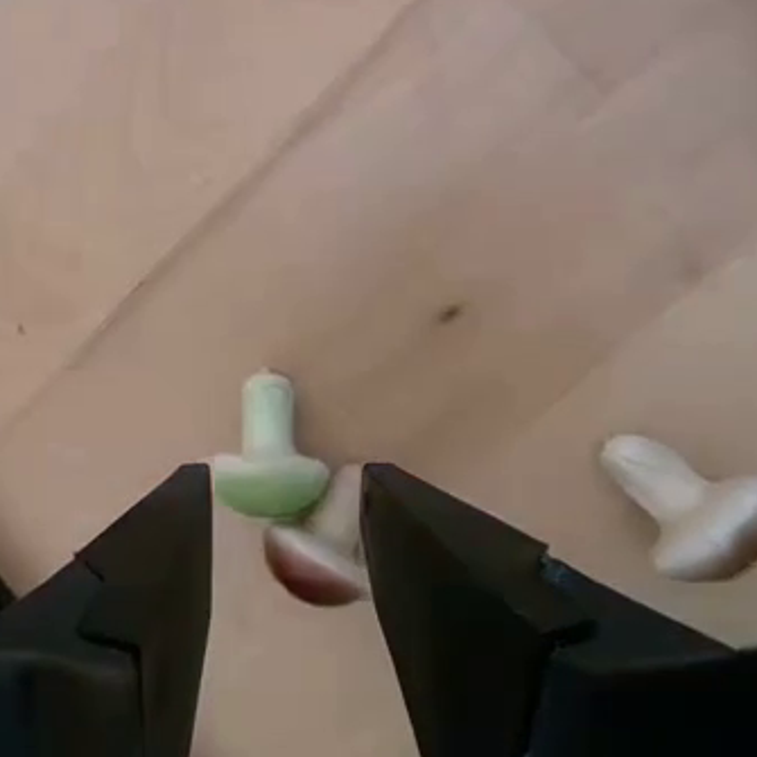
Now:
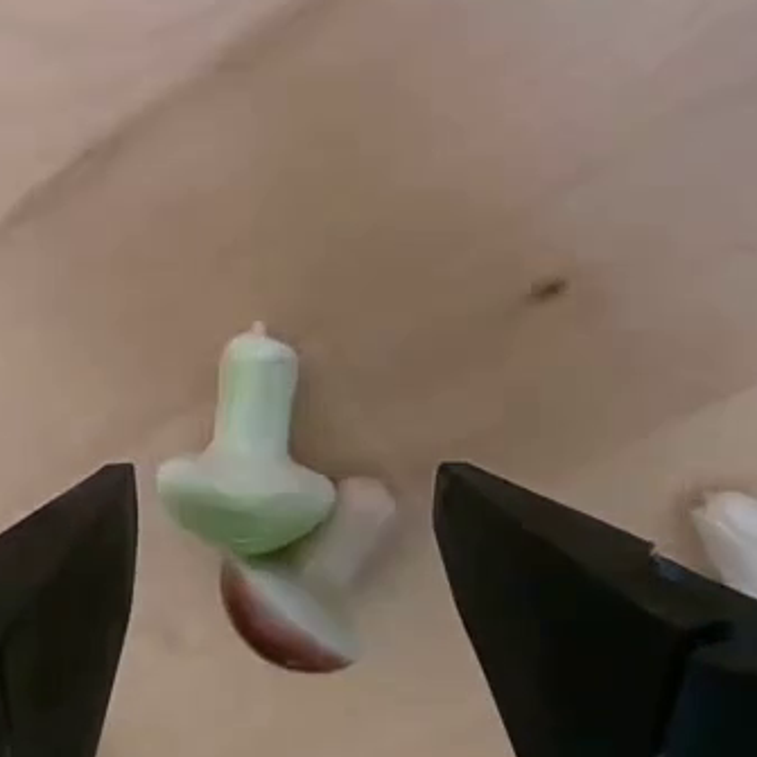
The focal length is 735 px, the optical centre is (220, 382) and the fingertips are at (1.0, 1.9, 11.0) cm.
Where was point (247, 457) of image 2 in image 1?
[262, 450]
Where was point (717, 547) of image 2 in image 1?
[620, 475]
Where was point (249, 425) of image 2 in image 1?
[266, 433]
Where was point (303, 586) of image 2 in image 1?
[314, 538]
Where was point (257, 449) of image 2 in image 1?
[269, 444]
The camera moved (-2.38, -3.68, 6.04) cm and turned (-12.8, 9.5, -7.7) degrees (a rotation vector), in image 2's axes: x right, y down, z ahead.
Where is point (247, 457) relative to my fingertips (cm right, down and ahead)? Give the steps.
Same point in image 1: (262, 450)
Lens distortion: small
Corrected for the turn = (262, 450) rotated by (12.8, -9.5, 7.7) degrees = (141, 282)
Disparity in y = 282 - 457 = -175 px
Pixels from centre = 282 - 382 = -100 px
Depth = (focal length * move down - pixels from centre * move ahead) / disparity = (735 * (-3.68) - (-100) * 6.04) / (-175) = (-2704.8 - (-604)) / (-175) = -2100.8 / (-175) = 12.0 cm
Right of the camera = (x - centre x) * depth / focal length = (247 - 220) * 12.0 / 735 = 0.4 cm
Down from the camera = (y - centre y) * depth / focal length = (457 - 382) * 12.0 / 735 = 1.2 cm
From the fingertips = (right, down, depth) - fingertips = (0.4, 1.2, 12.0) - (1.0, 1.9, 11.0) = (-0.6, -0.7, 1.0) cm
Between the fingers? maybe
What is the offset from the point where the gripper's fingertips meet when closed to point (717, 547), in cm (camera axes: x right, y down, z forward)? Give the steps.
Same point in image 1: (620, 475)
Lens distortion: small
Corrected for the turn = (620, 475) rotated by (12.8, -9.5, 7.7) degrees = (467, 350)
Disparity in x = 467 - 717 = -250 px
Pixels from centre = 467 - 220 = 247 px
Depth = (focal length * move right - pixels from centre * move ahead) / disparity = (735 * (-2.38) - 247 * 6.04) / (-250) = (-1749.3 - 1491.88) / (-250) = -3241.18 / (-250) = 13.0 cm
Right of the camera = (x - centre x) * depth / focal length = (717 - 220) * 13.0 / 735 = 8.8 cm
Down from the camera = (y - centre y) * depth / focal length = (547 - 382) * 13.0 / 735 = 2.9 cm
From the fingertips = (right, down, depth) - fingertips = (8.8, 2.9, 13.0) - (1.0, 1.9, 11.0) = (7.8, 1.0, 2.0) cm
Between the fingers? no
